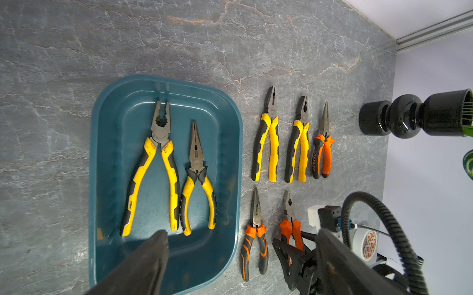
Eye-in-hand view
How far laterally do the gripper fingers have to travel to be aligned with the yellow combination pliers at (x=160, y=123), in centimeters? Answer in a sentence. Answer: Measured sideways from the fingers, the position of the yellow combination pliers at (x=160, y=123) is 11.1 cm to the left.
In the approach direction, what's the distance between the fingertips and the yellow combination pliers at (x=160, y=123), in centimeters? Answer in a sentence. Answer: Ignoring sideways offset, the yellow combination pliers at (x=160, y=123) are ahead of the fingertips along the tool axis by 16.0 cm.
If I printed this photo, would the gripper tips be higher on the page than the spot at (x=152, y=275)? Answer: Yes.
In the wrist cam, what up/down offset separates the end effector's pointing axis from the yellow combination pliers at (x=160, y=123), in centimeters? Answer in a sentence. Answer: Relative to where the jaws point in the wrist view, the yellow combination pliers at (x=160, y=123) are 0.8 cm up.
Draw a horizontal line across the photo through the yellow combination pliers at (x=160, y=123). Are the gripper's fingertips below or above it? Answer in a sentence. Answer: The gripper's fingertips appear below the yellow combination pliers at (x=160, y=123) in the photo.
